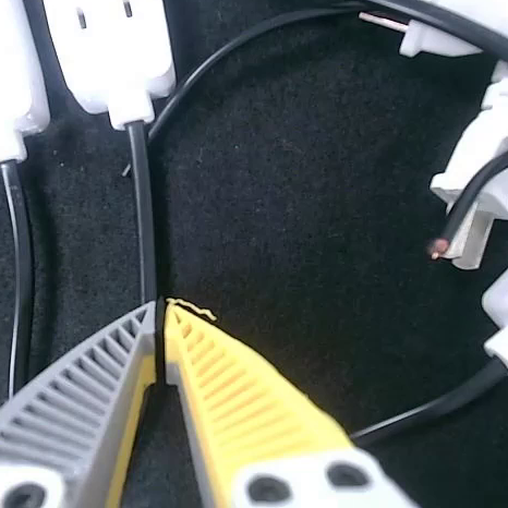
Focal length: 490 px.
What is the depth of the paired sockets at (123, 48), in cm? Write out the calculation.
Actual size ~ 2.8 cm
Opposite edges: (58, 62), (169, 39)
Apparent size = sqrt((169 - 58)**2 + (62 - 39)**2) = 113 px
Distance from the camera = focal length * actual size / apparent size = 490 * 2.8 / 113 = 12.1 cm
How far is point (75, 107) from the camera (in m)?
0.143
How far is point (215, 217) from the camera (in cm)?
13.8
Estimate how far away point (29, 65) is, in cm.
12.9
